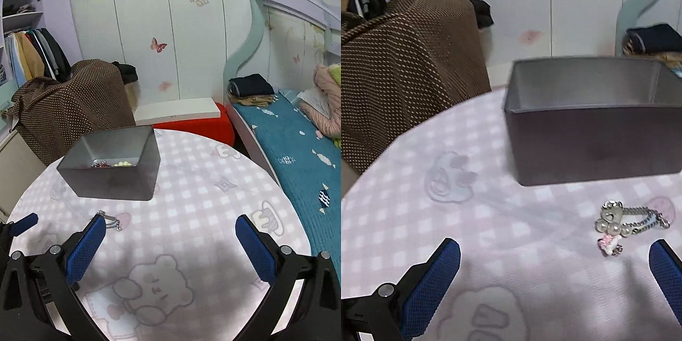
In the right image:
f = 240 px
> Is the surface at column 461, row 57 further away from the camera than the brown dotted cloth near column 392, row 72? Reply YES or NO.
YES.
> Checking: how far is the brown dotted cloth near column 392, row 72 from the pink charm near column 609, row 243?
0.578 m.
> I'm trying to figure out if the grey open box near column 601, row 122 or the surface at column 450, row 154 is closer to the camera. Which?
The grey open box near column 601, row 122.
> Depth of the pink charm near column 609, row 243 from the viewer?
0.137 m.
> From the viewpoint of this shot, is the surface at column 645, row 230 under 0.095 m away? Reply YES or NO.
NO.
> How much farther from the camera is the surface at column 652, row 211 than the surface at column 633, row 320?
0.046 m.
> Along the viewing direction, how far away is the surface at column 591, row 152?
0.156 m.
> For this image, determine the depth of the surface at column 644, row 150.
0.149 m.
